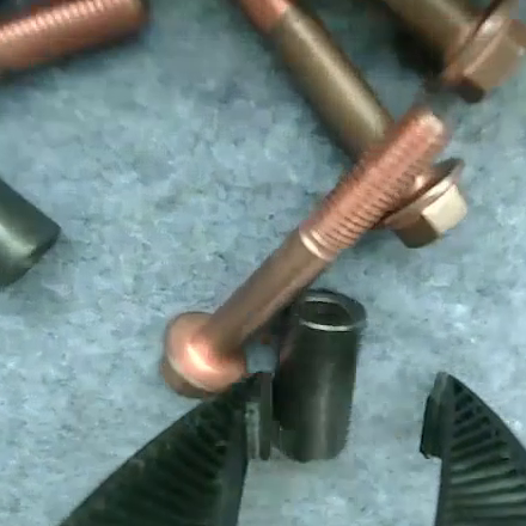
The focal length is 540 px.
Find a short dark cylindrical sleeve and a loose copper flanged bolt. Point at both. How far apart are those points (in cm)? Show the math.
Short dark cylindrical sleeve: pixel (316, 378), depth ≈ 11.0 cm
Loose copper flanged bolt: pixel (311, 256), depth ≈ 9.9 cm
Difference in the image plane ≈ 2.4 cm
Depth difference = 11.0 - 9.9 = 1.1 cm
Distance = √(difference in the image plane² + depth difference²) = √(2.4² + 1.1²) = 2.6 cm
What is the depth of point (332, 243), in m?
0.10
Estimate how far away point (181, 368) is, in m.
0.11
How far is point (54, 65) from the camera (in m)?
0.10
